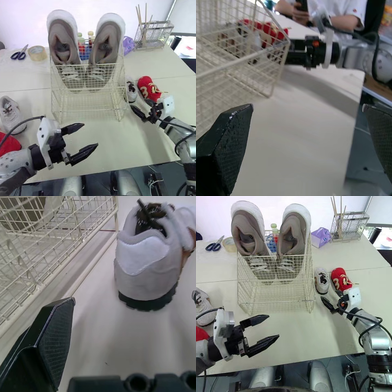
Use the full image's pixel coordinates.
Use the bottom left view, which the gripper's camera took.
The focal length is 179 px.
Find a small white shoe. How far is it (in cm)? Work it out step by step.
Position in the image: (158, 273)
Opposite edges: (118, 234), (182, 267)
Size in pixels = sqrt((182 - 118)**2 + (267 - 234)**2) = 72 px
True size ~ 6.0 cm
Depth = focal length * true size / size in pixels = 179 * 6.0 / 72 = 14.9 cm
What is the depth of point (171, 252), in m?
0.134
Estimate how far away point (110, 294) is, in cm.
18.0
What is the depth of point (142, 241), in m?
0.131
